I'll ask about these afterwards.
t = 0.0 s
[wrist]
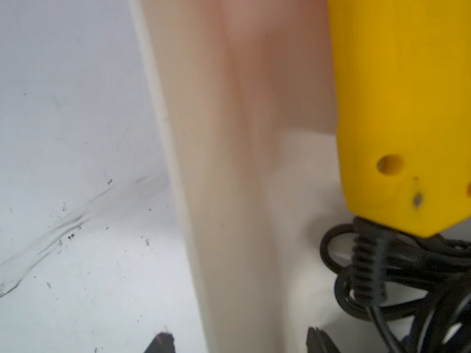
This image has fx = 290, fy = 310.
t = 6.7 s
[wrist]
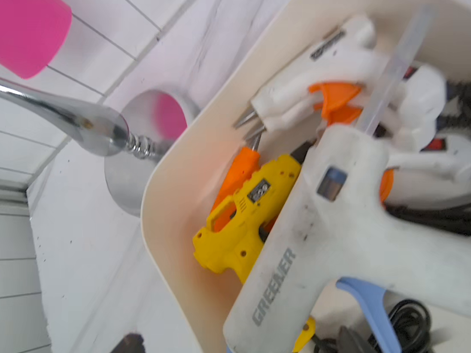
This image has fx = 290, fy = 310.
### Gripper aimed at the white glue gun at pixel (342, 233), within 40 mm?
no

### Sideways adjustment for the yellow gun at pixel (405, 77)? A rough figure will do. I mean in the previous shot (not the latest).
41 mm to the right

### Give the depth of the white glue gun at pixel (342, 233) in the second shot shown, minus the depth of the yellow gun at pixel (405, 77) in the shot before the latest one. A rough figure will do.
73 mm

